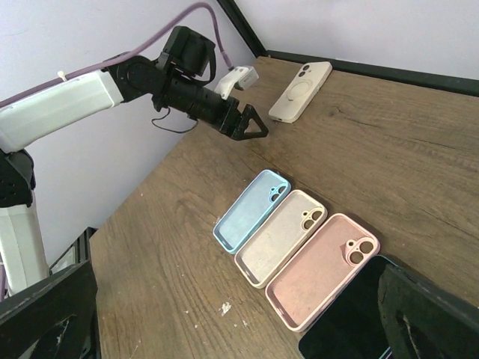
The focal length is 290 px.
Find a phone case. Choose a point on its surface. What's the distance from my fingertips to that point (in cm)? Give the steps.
Where the fingertips would meet: at (242, 284), depth ≈ 9.5 cm
Phone case: at (300, 213), depth ≈ 43.8 cm
Forward = object depth - fingertip depth = 43.8 - 9.5 = 34.3 cm
Right of the fingertips ≈ 9.2 cm
Down from the fingertips ≈ 1.7 cm
Straight-line distance = √(forward² + right² + down²) = √(34.3² + 9.2² + 1.7²) = 35.6 cm
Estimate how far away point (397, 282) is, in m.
0.082
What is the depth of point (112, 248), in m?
0.713
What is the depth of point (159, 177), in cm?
77.1
